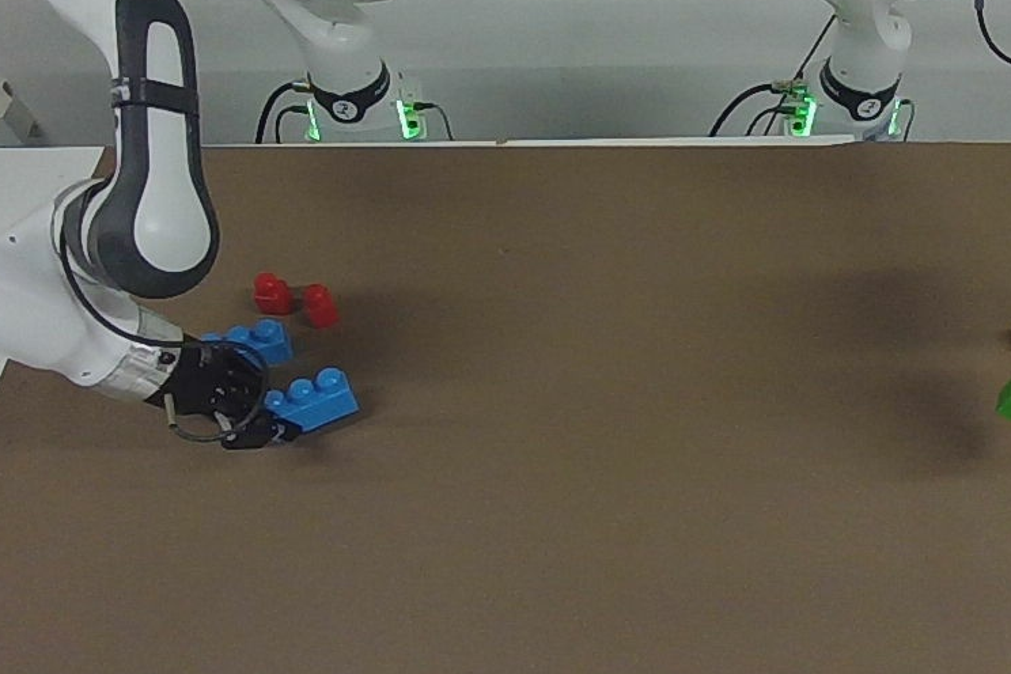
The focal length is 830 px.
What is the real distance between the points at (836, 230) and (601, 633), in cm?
62.9
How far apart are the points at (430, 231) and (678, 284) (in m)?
0.349
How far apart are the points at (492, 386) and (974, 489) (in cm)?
56.7
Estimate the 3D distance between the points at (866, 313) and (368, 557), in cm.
66.9
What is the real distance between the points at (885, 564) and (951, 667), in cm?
11.3
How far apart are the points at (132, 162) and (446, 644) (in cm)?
53.0
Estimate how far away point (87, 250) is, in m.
0.675
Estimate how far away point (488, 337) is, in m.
1.046
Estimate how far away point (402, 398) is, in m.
0.993
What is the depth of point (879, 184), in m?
1.204
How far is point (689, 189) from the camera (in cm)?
119.9
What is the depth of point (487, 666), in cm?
82.2
